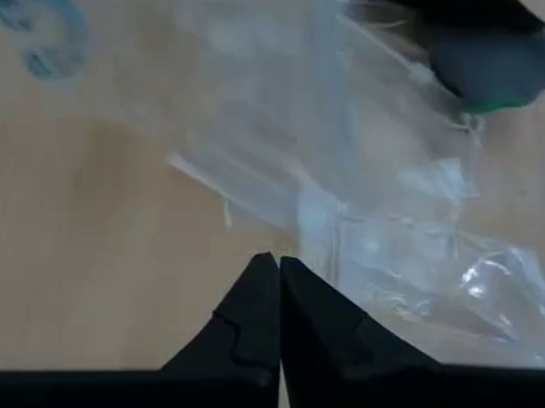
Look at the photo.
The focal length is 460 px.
Prompt: what is distance between the surface at (131, 73) and the surface at (445, 225)
In centimeters, please. Round it. Just the number.
Response: 20

Prompt: Give the depth of the surface at (445, 225) relative to the camera. In centimeters, please. Round it. Just the number.
Response: 28

Prompt: In three-dimensional space, how far apart are the surface at (423, 204) and the surface at (456, 328), in centimeters? Round it. Just the number.
Response: 7

Prompt: Depth reading at the surface at (131, 73), in centimeters? Round it. Just the number.
Response: 25

Prompt: How far does the camera sit from the surface at (168, 117), in centimeters? Round it. Just the number.
Response: 25

Prompt: From this vantage point, how far off is the surface at (372, 289), in centimeters? Round it. Just the number.
Response: 25

Prompt: what is distance of the surface at (465, 196) to the camera
In centimeters, please. Round it. Just the number.
Response: 29

